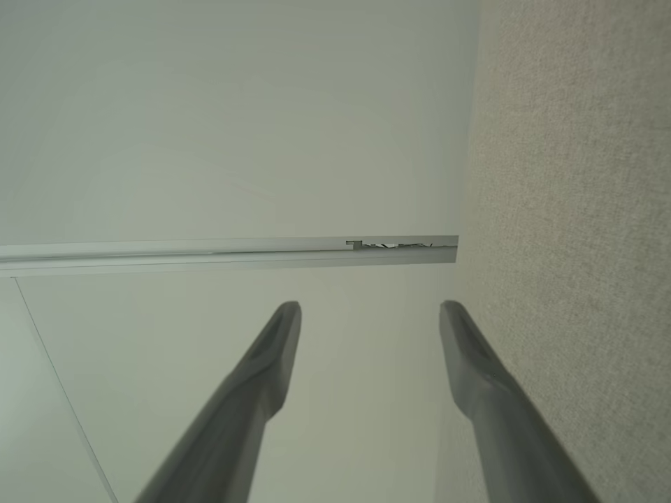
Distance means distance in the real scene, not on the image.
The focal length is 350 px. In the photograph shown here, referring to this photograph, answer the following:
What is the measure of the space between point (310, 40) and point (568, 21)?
540 mm

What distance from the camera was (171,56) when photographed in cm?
65.6

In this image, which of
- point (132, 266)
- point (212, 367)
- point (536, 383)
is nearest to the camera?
point (536, 383)

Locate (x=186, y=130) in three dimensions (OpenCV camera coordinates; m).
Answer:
(-0.279, -0.226, 0.695)

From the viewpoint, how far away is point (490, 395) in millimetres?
69

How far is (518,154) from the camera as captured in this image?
24.5 centimetres

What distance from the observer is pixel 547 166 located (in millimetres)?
205

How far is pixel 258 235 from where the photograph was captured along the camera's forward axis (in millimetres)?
755

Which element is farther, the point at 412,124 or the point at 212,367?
the point at 212,367

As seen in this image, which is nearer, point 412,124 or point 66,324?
point 412,124

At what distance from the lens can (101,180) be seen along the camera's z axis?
0.728 m

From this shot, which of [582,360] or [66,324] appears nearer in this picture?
[582,360]

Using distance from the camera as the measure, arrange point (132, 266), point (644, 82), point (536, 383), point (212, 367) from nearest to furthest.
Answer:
1. point (644, 82)
2. point (536, 383)
3. point (132, 266)
4. point (212, 367)

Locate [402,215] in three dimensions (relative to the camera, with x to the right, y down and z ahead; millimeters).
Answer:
(143, -76, 733)

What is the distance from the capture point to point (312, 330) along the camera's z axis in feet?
2.693

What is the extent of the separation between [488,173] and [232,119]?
1.736ft

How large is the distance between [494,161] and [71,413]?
1.141 meters

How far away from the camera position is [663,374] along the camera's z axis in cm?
11.9

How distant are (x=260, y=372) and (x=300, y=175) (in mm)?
662

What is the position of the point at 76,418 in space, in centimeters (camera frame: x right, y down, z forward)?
(-68.1, 43.8, 91.2)

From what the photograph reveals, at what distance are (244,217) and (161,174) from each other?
176 millimetres

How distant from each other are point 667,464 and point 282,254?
700mm

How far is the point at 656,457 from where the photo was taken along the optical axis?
119 millimetres
